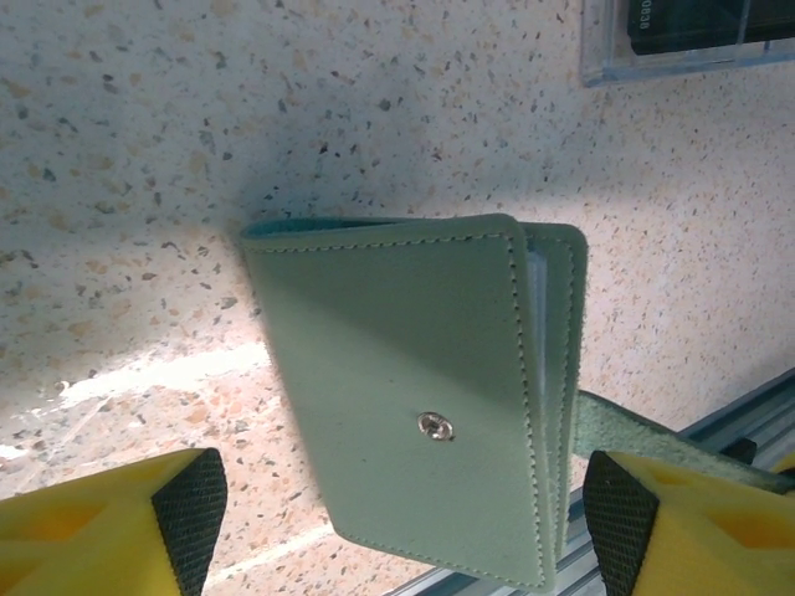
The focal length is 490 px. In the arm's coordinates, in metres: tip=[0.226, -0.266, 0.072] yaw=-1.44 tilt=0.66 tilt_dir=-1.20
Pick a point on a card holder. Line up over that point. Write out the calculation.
Card holder: at (424, 335)
Spot straight below the gripper: (299, 379)
Error right in the image ≈ 0.017 m
Error up in the image ≈ 0.021 m
Image right, in the arm's axes = (cos(yaw), sin(yaw)) = (cos(-1.44), sin(-1.44)) = (0.130, -0.991)
Image up, in the arm's axes = (-sin(yaw), cos(yaw)) = (0.991, 0.130)
Move = error right * image right + error up * image up = 0.017 * (0.130, -0.991) + 0.021 * (0.991, 0.130) = (0.023, -0.014) m
Goal = tip + move = (0.226, -0.266) + (0.023, -0.014) = (0.249, -0.280) m
Distance to move = sqrt(0.023^2 + (-0.014)^2) = 0.027 m
Lined up before the move (within 0.02 m)? 0.027 >= 0.02, so no
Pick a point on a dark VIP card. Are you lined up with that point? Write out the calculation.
Dark VIP card: at (663, 25)
Spot straight below the gripper: (299, 379)
Error right in the image ≈ 0.144 m
Error up in the image ≈ 0.099 m
Image right, in the arm's axes = (cos(yaw), sin(yaw)) = (cos(-1.44), sin(-1.44)) = (0.130, -0.991)
Image up, in the arm's axes = (-sin(yaw), cos(yaw)) = (0.991, 0.130)
Move = error right * image right + error up * image up = 0.144 * (0.130, -0.991) + 0.099 * (0.991, 0.130) = (0.117, -0.130) m
Goal = tip + move = (0.226, -0.266) + (0.117, -0.130) = (0.343, -0.396) m
Distance to move = sqrt(0.117^2 + (-0.130)^2) = 0.175 m
Lined up (within 0.02 m)? 0.175 >= 0.02, so no
